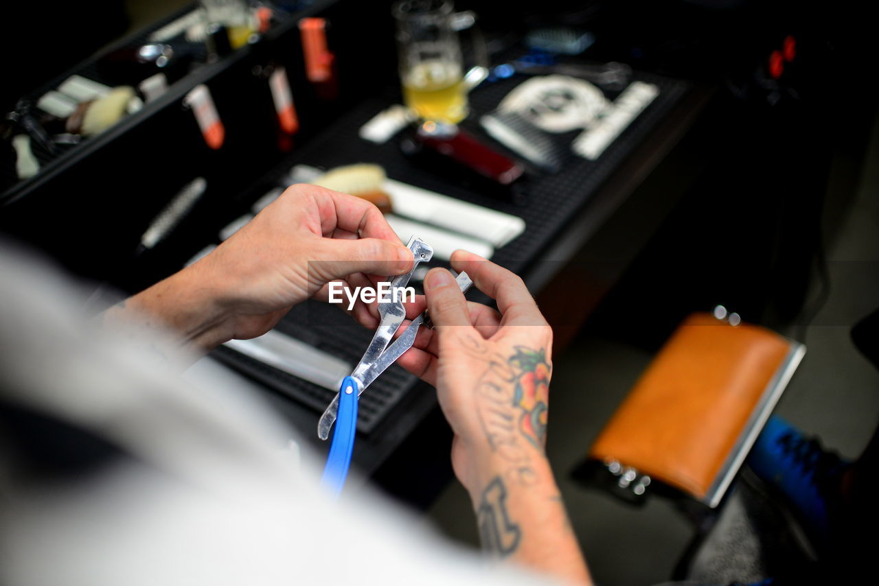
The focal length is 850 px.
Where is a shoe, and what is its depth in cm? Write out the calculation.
Position in the image: (800, 475)
Endpoints: (766, 423), (831, 528)
Span in pixels = √((831 - 766)² + (528 - 423)²) = 123 px
Physical span ≈ 18.0 cm
Distance from the camera = focal length × physical span / span in pixels = 850 × 18.0 / 123 = 124.4 cm
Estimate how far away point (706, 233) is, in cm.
175.8
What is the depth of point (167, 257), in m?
1.162
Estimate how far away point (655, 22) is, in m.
1.622
